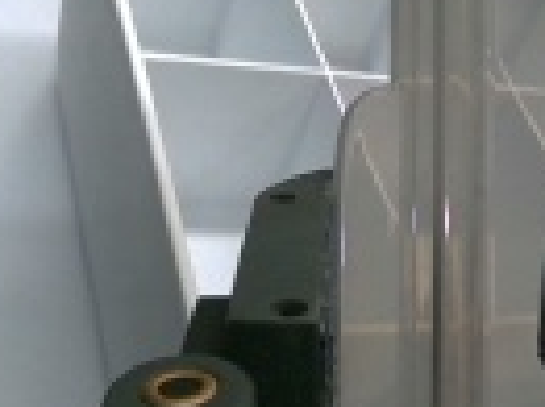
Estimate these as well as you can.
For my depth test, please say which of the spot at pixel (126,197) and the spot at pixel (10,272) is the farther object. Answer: the spot at pixel (10,272)
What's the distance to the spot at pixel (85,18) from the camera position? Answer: roughly 23.4 cm
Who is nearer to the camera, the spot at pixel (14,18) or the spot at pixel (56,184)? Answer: the spot at pixel (56,184)
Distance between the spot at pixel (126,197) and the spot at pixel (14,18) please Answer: roughly 13.2 cm
